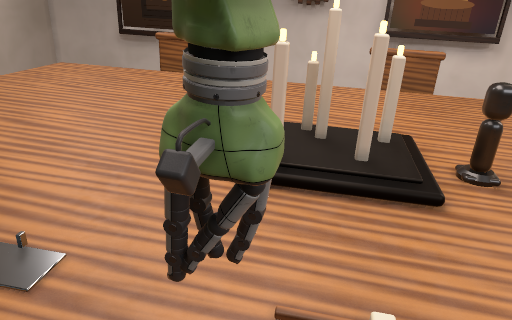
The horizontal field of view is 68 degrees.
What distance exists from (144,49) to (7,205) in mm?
3391

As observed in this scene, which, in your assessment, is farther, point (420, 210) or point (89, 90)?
point (89, 90)

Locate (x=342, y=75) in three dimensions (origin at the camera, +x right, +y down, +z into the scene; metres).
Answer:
(0.831, -0.811, 3.662)

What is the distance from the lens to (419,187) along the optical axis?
3.130 feet

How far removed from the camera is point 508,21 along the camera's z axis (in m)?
3.230

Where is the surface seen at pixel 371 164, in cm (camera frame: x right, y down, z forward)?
(31.5, 1.2, 103.9)

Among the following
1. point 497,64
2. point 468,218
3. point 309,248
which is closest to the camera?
point 309,248

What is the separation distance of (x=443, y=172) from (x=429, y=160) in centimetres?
9.1

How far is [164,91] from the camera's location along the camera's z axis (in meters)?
1.910

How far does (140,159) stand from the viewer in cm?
112.4

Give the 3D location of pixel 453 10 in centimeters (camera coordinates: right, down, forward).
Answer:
(165.7, -125.5, 320.1)

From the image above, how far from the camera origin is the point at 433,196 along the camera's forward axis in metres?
0.926

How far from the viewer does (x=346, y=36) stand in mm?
3524

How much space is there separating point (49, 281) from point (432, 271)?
0.681m

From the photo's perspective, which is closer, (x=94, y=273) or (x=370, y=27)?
(x=94, y=273)

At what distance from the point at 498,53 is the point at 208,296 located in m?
3.675

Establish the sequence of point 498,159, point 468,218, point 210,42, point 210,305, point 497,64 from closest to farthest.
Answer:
1. point 210,42
2. point 210,305
3. point 468,218
4. point 498,159
5. point 497,64

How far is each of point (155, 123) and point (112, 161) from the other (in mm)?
367

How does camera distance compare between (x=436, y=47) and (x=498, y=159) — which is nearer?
(x=498, y=159)

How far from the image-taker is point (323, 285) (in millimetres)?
664

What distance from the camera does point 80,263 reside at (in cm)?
68.7

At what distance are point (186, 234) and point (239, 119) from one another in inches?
4.68

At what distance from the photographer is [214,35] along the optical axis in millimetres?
232
